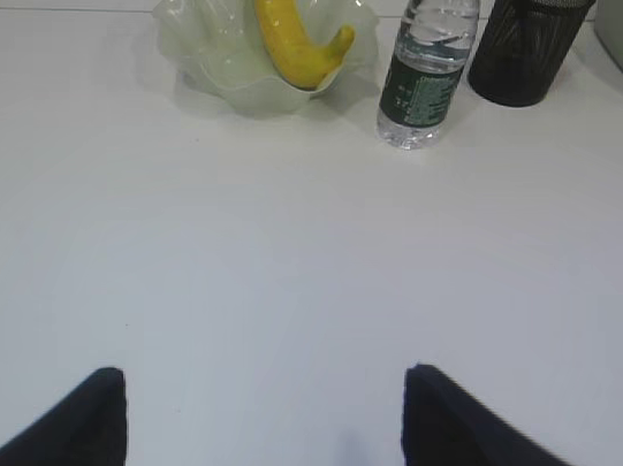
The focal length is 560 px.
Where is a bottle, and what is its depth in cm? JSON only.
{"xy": [437, 31], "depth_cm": 43.6}
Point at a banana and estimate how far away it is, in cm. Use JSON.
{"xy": [304, 63], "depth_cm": 53.0}
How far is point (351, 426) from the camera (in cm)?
35.3
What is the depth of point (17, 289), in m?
0.405
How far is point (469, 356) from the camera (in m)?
0.387
